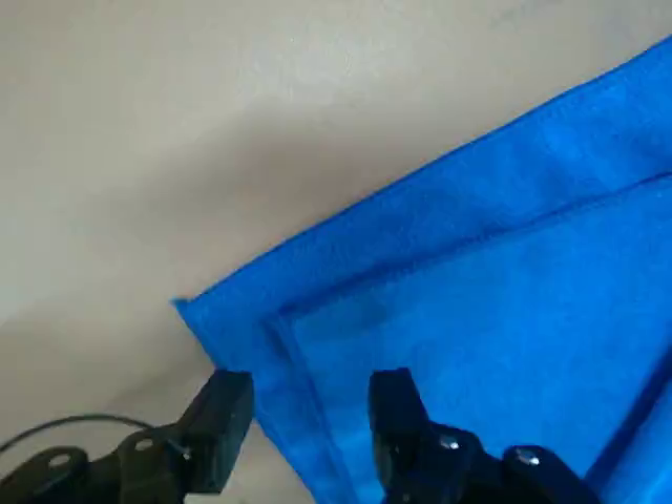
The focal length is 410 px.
estimated depth of the blue towel at (x=504, y=284): 196 millimetres
pixel (x=595, y=145) camera distance: 182 millimetres
depth diff pixel (x=333, y=461) - pixel (x=397, y=85): 48 millimetres
depth at pixel (x=196, y=84): 169 millimetres
deeper object, pixel (x=120, y=183) vs pixel (x=572, y=435): Pixel (x=572, y=435)
measured distance the blue towel at (x=504, y=284) to pixel (x=595, y=145): 74 millimetres
measured depth of pixel (x=589, y=340): 206 millimetres
